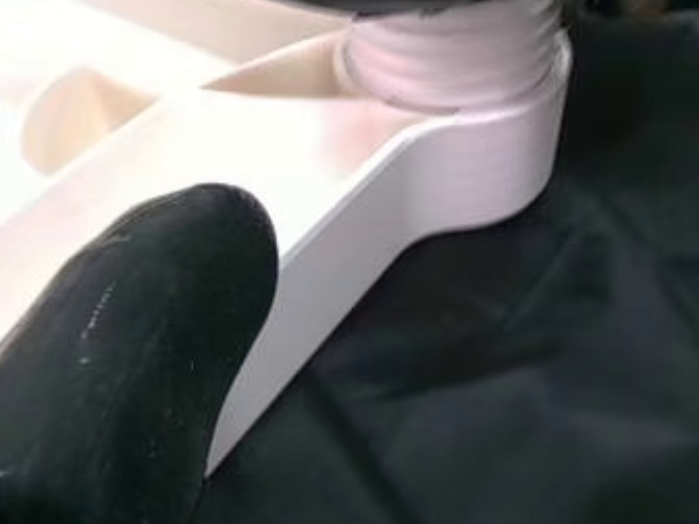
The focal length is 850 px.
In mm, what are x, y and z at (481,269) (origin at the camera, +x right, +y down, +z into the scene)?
(30, 1, 192)

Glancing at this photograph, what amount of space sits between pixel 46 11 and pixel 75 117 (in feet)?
0.249

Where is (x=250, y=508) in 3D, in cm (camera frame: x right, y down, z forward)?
(-1.7, 4.4, 16.1)

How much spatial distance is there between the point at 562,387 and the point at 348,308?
4.9 cm

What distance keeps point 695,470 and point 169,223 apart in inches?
4.31

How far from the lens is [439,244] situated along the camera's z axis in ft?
0.654

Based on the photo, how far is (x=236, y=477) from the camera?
16.5 centimetres

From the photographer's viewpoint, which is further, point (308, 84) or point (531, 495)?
point (308, 84)

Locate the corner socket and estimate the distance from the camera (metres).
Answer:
[469, 144], 0.183 metres

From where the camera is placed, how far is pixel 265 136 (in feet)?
0.637

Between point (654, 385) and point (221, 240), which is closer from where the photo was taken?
point (221, 240)

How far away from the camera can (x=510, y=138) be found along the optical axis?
0.606 feet

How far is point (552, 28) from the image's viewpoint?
7.05 inches

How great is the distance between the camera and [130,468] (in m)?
0.067

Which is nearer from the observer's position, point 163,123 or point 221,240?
point 221,240

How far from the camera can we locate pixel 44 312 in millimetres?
72

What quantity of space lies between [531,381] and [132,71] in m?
0.145

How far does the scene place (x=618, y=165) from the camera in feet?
0.674
